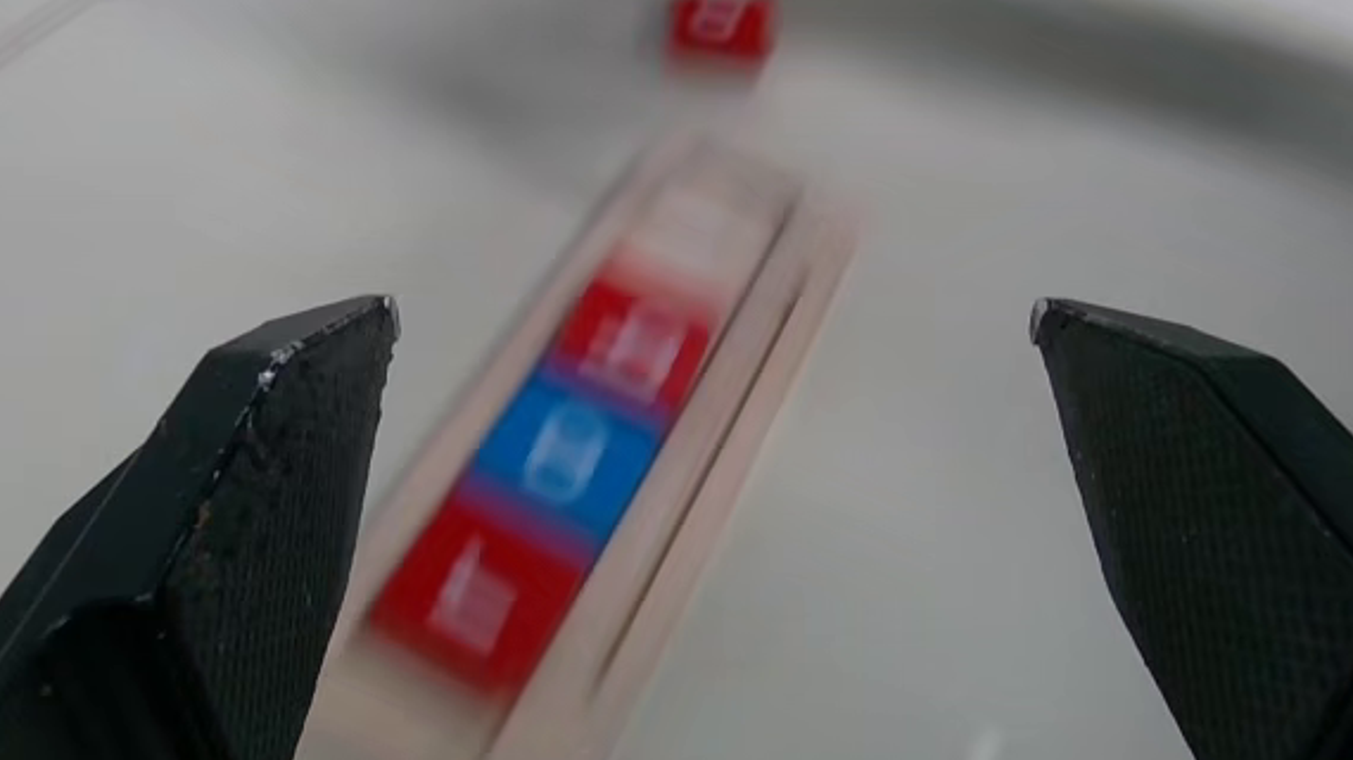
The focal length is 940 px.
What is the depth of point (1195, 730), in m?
0.075
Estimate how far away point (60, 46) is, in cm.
25.3
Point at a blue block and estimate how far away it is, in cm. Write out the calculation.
Location: (570, 461)
Edge pixels: (497, 425), (631, 498)
Size in pixels = √((631 − 497)² + (498 − 425)²) = 153 px
True size ≈ 3.1 cm
Depth = focal length × true size / size in pixels = 940 × 3.1 / 153 = 19.0 cm
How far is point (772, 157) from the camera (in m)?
0.254
